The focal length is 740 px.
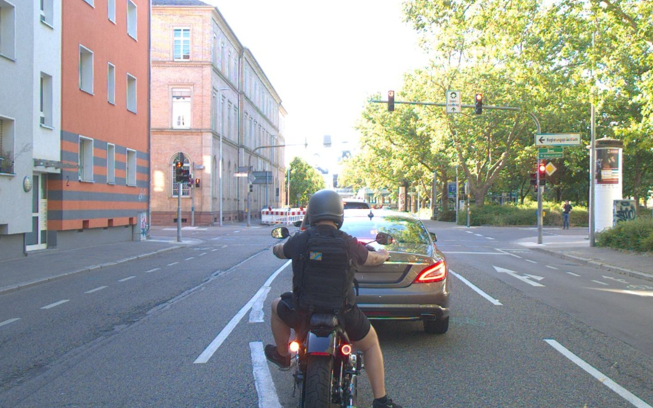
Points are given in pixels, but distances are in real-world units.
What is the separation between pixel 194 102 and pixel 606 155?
27.1 meters

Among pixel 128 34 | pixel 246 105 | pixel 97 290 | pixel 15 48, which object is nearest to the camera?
pixel 97 290

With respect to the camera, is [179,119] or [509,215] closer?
[179,119]

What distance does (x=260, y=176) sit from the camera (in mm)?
64960

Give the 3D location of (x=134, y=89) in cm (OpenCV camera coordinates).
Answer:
(-760, -437, 2982)

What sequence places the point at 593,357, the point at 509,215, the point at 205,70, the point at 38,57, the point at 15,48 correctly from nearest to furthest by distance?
the point at 593,357 → the point at 15,48 → the point at 38,57 → the point at 205,70 → the point at 509,215

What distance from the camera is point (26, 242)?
20076mm

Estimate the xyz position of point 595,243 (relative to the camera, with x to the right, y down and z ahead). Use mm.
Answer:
(9675, 1351, 26172)

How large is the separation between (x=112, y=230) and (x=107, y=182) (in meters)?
1.97

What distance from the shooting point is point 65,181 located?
2235 centimetres

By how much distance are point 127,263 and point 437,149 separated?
136 ft

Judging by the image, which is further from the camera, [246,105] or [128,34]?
[246,105]

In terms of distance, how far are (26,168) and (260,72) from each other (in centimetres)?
5177

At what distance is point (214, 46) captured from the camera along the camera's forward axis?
164 feet

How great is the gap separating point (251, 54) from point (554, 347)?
56938 millimetres

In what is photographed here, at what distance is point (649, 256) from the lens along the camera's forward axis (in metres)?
20.7

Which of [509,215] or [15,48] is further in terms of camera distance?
[509,215]

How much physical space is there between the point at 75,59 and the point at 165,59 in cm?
2615

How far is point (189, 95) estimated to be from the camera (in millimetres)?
48735

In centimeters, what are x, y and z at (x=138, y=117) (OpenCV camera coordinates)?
(-752, -330, 2998)

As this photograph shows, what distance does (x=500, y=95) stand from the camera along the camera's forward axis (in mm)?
50272

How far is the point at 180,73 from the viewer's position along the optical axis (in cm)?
4866

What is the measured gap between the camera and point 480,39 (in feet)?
77.0
